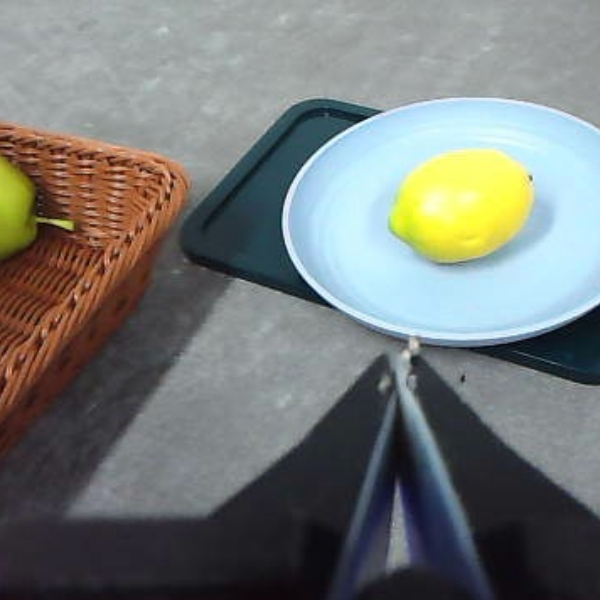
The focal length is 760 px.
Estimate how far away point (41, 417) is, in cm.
36.9
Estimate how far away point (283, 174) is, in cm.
48.3
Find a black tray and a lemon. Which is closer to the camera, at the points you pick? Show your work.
Black tray: at (238, 213), depth ≈ 46.0 cm
Lemon: at (460, 206), depth ≈ 37.1 cm
Compare the depths: 37.1 < 46.0
Closer to the camera: lemon
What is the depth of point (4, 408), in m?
0.309
